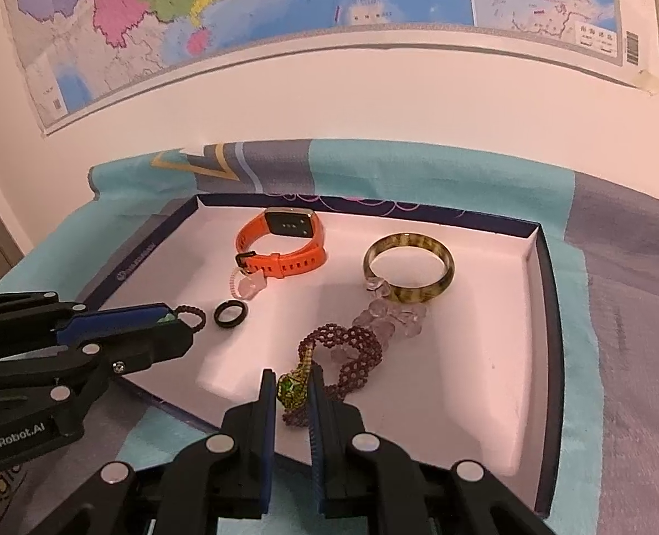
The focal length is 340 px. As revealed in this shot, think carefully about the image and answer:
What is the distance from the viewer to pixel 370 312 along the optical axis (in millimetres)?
182

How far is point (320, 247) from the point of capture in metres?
0.238

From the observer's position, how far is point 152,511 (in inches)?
2.16

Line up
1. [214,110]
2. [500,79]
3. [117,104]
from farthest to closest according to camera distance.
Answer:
[117,104], [214,110], [500,79]

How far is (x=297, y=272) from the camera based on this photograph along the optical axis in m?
0.237

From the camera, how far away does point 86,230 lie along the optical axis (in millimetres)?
373

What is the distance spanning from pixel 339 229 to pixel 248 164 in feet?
0.528

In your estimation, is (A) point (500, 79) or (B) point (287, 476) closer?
(B) point (287, 476)

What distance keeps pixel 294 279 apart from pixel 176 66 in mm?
308

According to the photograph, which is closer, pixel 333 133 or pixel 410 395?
pixel 410 395

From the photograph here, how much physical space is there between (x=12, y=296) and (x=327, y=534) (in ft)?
0.630

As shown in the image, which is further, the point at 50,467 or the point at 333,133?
the point at 333,133

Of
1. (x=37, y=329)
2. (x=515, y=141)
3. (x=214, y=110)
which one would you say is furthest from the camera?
(x=214, y=110)

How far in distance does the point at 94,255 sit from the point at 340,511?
14.80 inches

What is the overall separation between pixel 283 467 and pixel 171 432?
7.0 centimetres

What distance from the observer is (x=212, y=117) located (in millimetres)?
361

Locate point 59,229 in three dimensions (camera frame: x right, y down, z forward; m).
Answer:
(-0.417, -0.071, 0.405)

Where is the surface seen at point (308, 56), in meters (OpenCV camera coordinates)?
(-0.014, -0.203, 0.279)

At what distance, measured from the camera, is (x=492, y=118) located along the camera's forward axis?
25.3 cm

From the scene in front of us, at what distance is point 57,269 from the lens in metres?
0.311

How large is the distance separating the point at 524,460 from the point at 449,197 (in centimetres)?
23.0

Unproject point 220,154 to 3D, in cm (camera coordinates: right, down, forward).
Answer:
(-12.4, -13.5, 36.8)

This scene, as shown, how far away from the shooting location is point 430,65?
24.6 cm
